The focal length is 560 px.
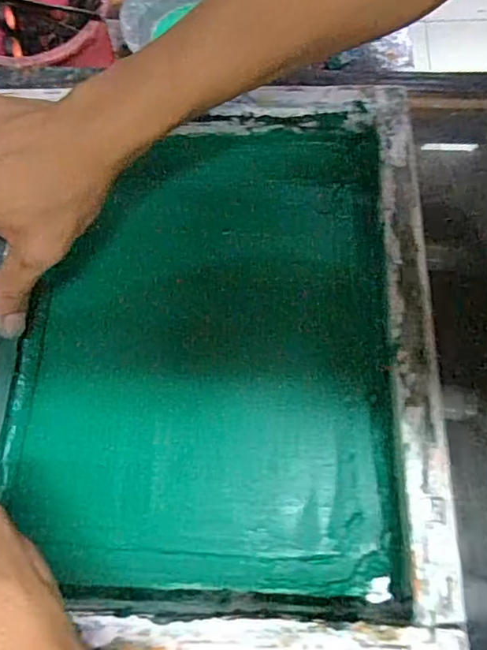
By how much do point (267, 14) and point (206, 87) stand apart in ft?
0.159

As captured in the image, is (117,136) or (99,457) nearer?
(117,136)

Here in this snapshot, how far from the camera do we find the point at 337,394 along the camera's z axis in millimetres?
372

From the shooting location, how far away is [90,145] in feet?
0.939

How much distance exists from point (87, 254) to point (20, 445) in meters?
0.131

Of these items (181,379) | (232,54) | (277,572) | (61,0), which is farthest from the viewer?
(61,0)

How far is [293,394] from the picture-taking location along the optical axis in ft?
1.234

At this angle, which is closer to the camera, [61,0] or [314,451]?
[314,451]

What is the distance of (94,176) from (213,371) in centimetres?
15.7

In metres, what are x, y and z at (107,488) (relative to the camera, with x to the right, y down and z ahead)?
(-0.083, 0.096, 0.358)

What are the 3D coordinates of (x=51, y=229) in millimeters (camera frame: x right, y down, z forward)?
(-106, -52, 298)

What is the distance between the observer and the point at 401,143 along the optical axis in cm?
37.2

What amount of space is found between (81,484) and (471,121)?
388 mm

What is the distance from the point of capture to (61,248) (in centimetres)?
30.6

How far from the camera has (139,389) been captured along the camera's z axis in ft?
1.242

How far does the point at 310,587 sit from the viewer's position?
34.0 centimetres

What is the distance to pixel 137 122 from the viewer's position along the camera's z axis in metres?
0.283

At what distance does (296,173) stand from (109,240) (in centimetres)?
14.8

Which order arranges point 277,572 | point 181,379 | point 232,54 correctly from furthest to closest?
point 181,379, point 277,572, point 232,54

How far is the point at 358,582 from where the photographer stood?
1.113ft

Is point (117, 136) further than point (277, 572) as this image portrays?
No

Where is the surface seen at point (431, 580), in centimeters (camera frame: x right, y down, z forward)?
(9.3, 12.4, 30.6)

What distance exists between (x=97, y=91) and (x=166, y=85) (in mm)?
42
